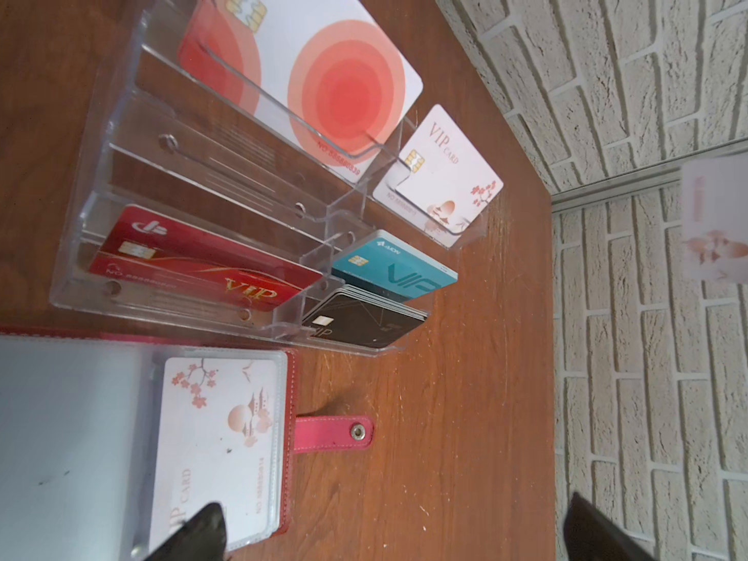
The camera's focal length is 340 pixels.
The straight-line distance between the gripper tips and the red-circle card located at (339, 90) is 15.8 cm.
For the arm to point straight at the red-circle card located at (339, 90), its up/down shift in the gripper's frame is 10.4 cm up.
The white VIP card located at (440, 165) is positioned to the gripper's right.
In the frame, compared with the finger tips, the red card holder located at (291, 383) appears higher.
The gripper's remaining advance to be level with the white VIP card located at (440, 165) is 16.0 cm.
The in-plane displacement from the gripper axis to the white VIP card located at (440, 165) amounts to 2.9 cm right and 7.3 cm up.
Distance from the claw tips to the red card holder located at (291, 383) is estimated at 14.2 cm.
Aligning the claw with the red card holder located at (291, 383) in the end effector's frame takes 6.4 cm left and 4.4 cm down.
